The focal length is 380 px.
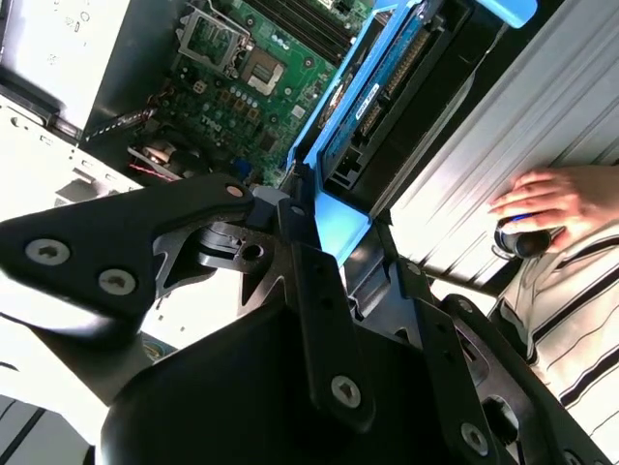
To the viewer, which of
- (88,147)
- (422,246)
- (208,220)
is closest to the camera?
(208,220)

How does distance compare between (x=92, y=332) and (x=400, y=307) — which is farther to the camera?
(x=400, y=307)

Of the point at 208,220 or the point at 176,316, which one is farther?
the point at 176,316

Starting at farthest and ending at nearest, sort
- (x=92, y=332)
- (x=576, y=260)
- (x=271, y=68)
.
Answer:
(x=576, y=260)
(x=271, y=68)
(x=92, y=332)

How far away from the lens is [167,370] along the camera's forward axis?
2.41 inches

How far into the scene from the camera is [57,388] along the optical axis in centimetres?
6.4

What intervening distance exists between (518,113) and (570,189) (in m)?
0.107

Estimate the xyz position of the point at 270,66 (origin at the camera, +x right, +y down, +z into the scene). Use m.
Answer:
(-0.042, -0.184, 0.429)

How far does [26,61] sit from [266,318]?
0.353 meters

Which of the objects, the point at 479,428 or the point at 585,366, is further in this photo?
the point at 585,366

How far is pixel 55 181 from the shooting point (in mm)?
533

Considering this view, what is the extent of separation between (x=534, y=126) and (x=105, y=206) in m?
0.505

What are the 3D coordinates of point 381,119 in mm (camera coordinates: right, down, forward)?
(27, -40, 138)

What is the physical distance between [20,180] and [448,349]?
63.4cm

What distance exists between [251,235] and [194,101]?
396 mm

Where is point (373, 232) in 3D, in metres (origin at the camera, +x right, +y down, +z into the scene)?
(0.025, 0.001, 0.143)

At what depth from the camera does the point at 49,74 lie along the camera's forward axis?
0.311m

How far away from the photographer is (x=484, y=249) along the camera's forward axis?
1.763 ft

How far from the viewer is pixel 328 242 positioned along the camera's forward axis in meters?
0.151

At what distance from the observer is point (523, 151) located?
1.545 ft

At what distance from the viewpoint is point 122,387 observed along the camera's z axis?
0.202 feet

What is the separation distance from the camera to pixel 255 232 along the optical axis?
107 millimetres

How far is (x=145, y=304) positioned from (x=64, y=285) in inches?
0.51
